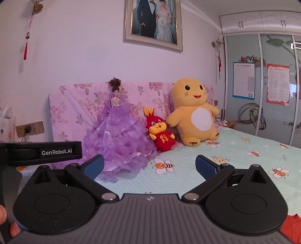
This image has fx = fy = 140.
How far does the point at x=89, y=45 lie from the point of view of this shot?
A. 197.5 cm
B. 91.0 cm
B
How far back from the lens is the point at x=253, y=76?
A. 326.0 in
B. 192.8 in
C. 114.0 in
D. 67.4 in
D
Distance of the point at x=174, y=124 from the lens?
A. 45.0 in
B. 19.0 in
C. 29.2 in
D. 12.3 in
A
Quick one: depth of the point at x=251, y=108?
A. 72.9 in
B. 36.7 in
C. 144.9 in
A
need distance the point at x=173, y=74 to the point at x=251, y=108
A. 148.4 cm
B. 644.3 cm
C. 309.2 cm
A
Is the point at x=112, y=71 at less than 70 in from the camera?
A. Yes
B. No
A
